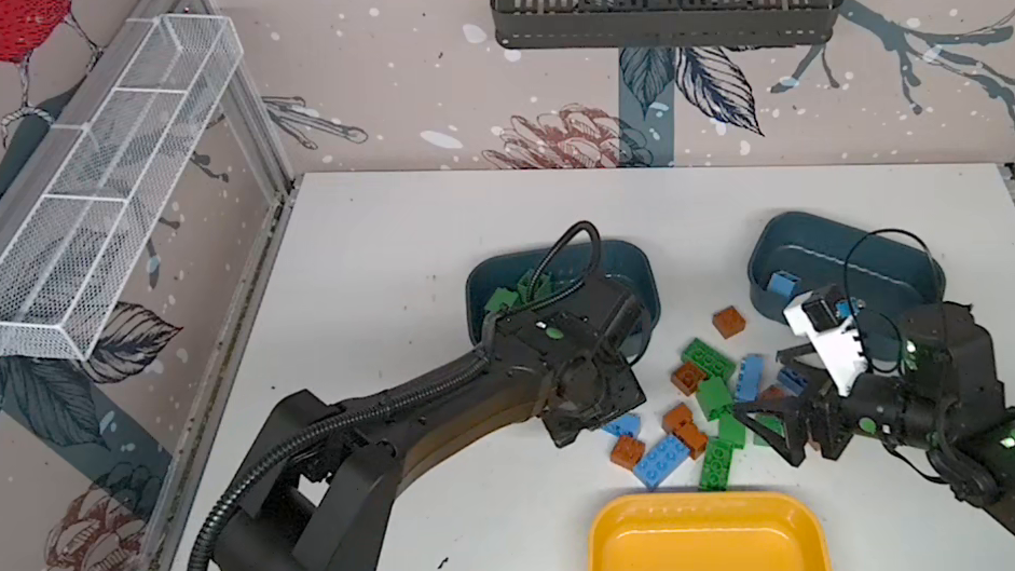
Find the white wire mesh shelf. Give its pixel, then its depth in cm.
(62, 270), 73.1 cm
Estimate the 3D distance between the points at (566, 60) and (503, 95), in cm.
11.2
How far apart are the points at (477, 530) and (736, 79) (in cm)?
72.8
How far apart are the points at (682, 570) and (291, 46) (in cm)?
86.8
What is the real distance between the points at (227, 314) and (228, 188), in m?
0.186
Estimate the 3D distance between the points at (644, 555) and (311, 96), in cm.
81.9
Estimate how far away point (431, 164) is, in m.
1.288
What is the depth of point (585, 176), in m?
1.277
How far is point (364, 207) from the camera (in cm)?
123.7
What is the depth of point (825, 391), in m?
0.694
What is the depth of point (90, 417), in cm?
85.0
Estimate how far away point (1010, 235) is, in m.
1.194
